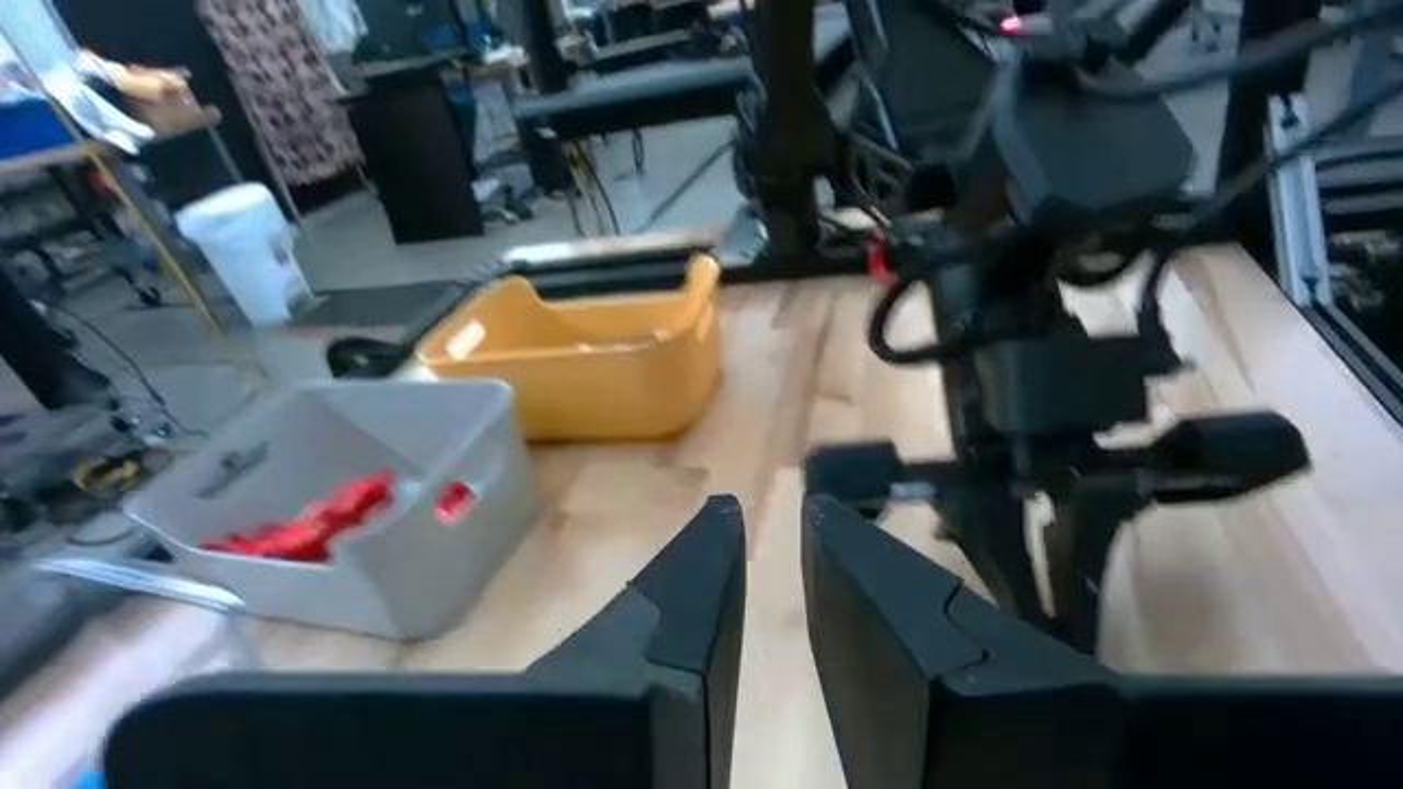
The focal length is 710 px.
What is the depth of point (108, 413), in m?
2.93
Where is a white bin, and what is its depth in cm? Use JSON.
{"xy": [231, 222], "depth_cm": 348.0}
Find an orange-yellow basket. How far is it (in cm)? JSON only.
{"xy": [606, 362], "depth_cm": 44.4}
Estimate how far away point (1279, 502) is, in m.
0.33
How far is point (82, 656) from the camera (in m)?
0.42
